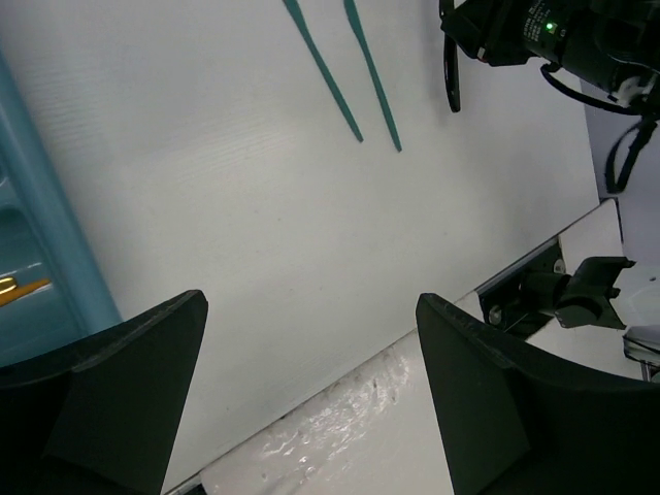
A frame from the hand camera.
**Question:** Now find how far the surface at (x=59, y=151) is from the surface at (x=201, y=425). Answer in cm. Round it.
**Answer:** 27 cm.

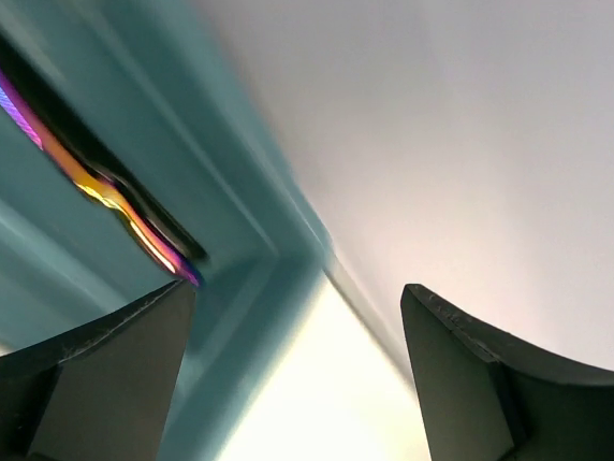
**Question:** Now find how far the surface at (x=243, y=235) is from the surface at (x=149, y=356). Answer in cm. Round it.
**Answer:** 21 cm.

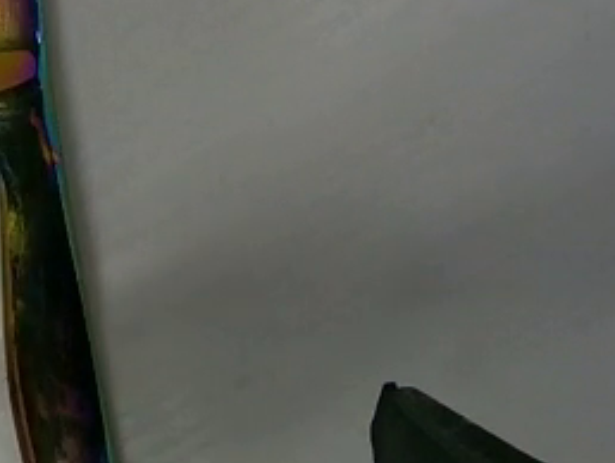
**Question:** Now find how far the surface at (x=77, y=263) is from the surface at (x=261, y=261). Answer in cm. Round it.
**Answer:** 3 cm.

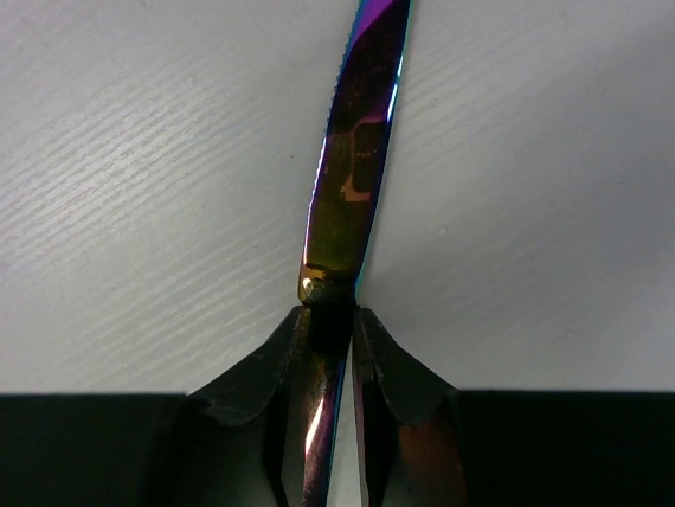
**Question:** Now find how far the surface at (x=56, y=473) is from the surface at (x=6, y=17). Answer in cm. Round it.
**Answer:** 15 cm.

